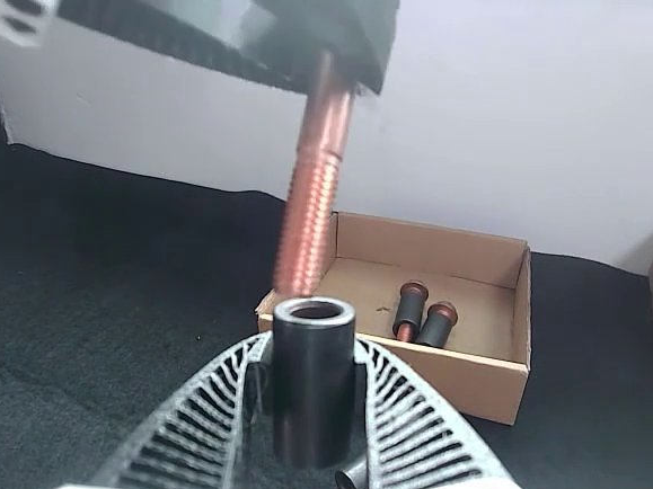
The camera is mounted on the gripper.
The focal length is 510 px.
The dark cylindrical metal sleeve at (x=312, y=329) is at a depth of 11 centimetres.
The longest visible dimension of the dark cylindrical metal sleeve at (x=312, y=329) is 4 centimetres.
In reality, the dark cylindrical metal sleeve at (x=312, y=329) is 2 centimetres wide.
